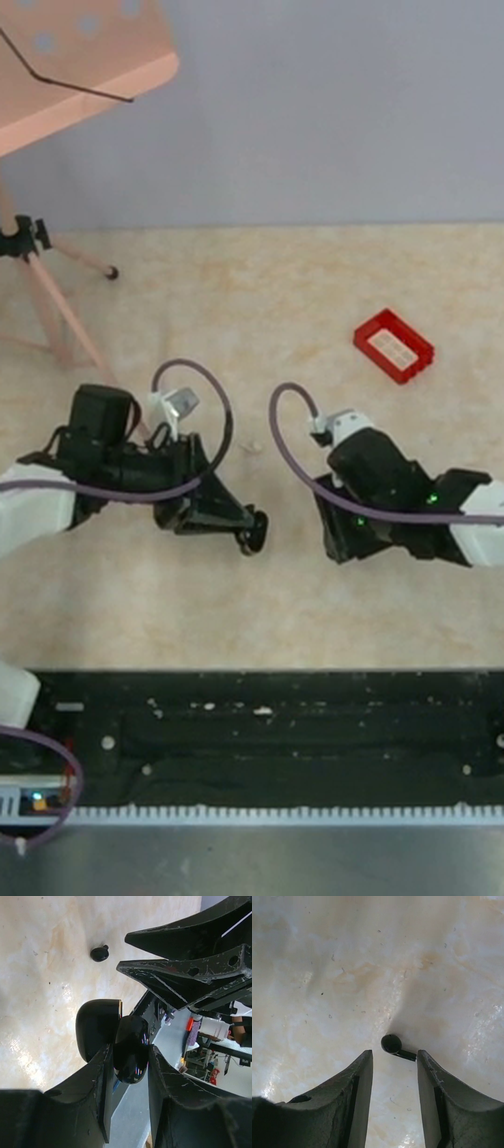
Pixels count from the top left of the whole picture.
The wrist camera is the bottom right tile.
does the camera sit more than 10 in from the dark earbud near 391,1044 no
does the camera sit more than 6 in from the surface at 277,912 yes
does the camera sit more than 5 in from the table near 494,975 yes
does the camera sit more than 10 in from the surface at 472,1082 no
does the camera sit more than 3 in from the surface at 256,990 yes
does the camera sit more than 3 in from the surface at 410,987 yes
